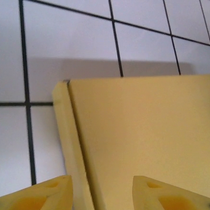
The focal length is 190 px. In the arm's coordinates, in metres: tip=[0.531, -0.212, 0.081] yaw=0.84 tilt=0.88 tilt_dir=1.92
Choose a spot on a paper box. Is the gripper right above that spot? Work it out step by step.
Paper box: pixel (152, 143)
Going straight down, the gripper lands at: (58, 179)
Gap right in the picture ≈ 0.070 m
Gap up in the picture ≈ 0.029 m
Picture right, in the arm's axes = (cos(yaw), sin(yaw)) = (cos(0.84), sin(0.84)) = (0.667, 0.745)
Picture up, in the arm's axes = (-sin(yaw), cos(yaw)) = (-0.745, 0.667)
Move = gap right · picture right + gap up · picture up = 0.070 · (0.667, 0.745) + 0.029 · (-0.745, 0.667) = (0.025, 0.071) m
Goal = tip + move = (0.531, -0.212) + (0.025, 0.071) = (0.556, -0.141) m
Distance to move = √(0.025² + 0.071²) = 0.075 m
Lined up (within 0.02 m)? 0.075 ≥ 0.02, so no
